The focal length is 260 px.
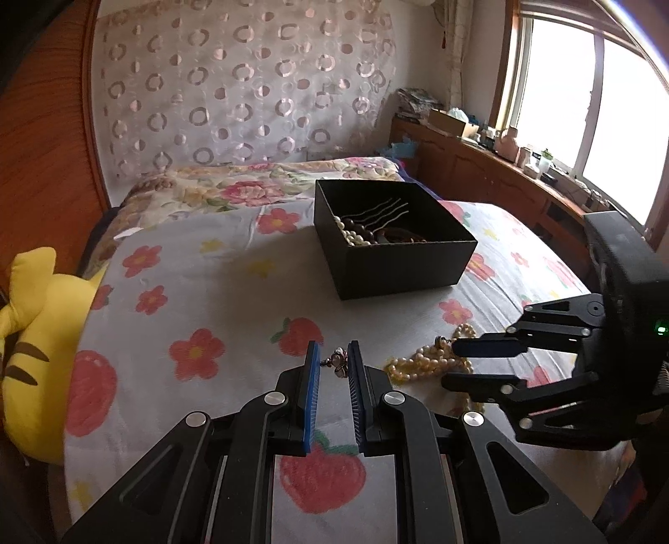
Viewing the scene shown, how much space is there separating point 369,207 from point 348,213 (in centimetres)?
2.7

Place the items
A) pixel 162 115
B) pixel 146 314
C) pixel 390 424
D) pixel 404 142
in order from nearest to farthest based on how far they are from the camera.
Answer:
1. pixel 390 424
2. pixel 146 314
3. pixel 162 115
4. pixel 404 142

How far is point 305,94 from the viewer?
1539mm

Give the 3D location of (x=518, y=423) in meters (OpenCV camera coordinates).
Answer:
(0.103, 0.078, 0.101)

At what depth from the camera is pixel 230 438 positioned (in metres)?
0.063

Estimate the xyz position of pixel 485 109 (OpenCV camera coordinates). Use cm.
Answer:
(118.0, -137.0, 140.6)

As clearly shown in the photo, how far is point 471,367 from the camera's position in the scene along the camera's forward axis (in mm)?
174

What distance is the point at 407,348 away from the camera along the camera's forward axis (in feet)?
0.618

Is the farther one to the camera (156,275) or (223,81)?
(223,81)

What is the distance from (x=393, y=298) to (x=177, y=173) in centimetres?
122.1

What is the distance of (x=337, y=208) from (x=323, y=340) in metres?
0.164

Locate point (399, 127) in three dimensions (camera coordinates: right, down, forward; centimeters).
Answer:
(55.6, -133.6, 184.2)

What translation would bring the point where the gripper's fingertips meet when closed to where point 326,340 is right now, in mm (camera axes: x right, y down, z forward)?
(-5, 7, 57)

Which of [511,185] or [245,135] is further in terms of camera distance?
[245,135]

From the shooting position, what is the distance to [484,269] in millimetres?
276

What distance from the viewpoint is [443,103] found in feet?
5.426

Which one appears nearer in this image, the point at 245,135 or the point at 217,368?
the point at 217,368

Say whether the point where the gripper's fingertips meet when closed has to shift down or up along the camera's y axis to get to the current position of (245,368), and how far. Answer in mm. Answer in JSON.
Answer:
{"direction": "down", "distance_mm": 23}

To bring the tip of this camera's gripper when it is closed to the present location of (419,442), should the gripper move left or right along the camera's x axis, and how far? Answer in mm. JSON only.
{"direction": "right", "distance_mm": 24}

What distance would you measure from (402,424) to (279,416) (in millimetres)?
39

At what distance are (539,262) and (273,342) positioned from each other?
0.403 meters

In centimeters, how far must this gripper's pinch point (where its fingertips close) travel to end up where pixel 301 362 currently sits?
5.1

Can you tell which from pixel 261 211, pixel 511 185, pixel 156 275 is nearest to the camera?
pixel 156 275

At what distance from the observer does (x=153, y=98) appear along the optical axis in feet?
3.575

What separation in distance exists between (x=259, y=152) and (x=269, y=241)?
1841mm

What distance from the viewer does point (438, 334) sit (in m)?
0.201

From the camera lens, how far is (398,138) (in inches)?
74.95
